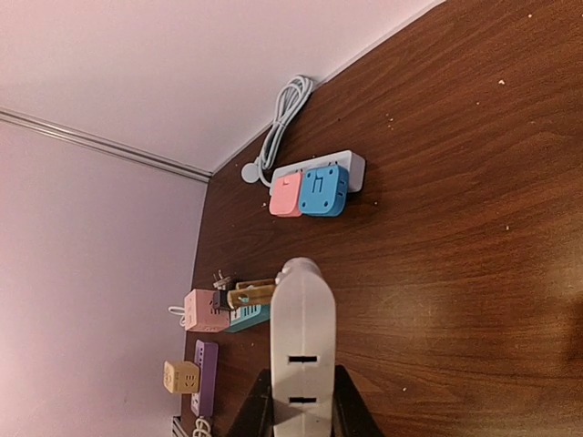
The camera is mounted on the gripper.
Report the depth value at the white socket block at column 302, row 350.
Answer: From where the picture was taken, the white socket block at column 302, row 350 is about 7.4 cm away.
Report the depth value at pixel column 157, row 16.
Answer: From where the picture was taken, pixel column 157, row 16 is about 38.3 cm away.
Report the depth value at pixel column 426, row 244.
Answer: From where the picture was taken, pixel column 426, row 244 is about 26.1 cm away.
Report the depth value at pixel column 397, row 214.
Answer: From where the picture was taken, pixel column 397, row 214 is about 29.8 cm away.
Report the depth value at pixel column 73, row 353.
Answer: From where the picture was taken, pixel column 73, row 353 is about 58.9 cm away.
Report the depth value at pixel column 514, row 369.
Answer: From where the picture was taken, pixel column 514, row 369 is about 16.5 cm away.
